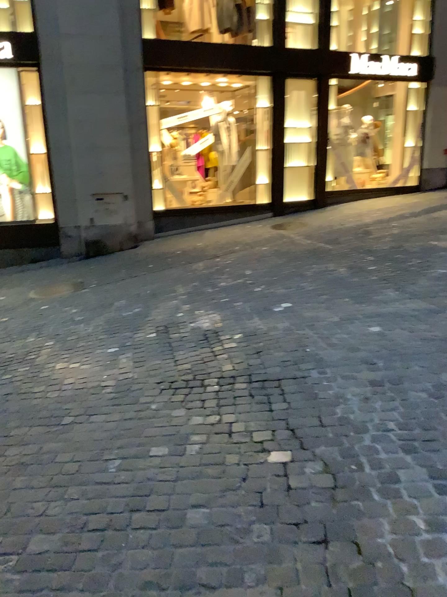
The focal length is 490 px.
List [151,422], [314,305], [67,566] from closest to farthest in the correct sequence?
[67,566], [151,422], [314,305]

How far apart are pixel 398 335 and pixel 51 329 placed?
320cm

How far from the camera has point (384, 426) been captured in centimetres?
249

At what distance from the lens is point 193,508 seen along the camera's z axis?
6.64ft

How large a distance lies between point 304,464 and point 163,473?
0.66 meters

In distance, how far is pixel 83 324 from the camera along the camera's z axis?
486cm

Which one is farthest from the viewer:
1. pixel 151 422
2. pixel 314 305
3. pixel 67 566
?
pixel 314 305

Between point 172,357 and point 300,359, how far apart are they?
3.25 feet

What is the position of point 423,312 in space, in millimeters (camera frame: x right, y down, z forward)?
(1663, 170, 4078)

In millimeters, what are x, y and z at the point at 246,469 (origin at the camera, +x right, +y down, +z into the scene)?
(111, 811, 2266)

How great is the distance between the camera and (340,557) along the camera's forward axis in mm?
1696

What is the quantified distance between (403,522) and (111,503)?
1173 millimetres

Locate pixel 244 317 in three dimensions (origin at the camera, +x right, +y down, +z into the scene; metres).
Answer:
(0.20, 0.23, 4.51)

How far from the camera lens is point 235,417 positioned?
2771 mm

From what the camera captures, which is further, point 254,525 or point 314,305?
point 314,305

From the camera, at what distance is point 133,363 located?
3.75 meters

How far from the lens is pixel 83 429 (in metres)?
2.82

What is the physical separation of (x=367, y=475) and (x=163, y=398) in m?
1.41

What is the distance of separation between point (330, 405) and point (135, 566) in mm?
1412

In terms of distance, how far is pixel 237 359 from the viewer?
3.61m

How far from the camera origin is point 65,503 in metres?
2.14
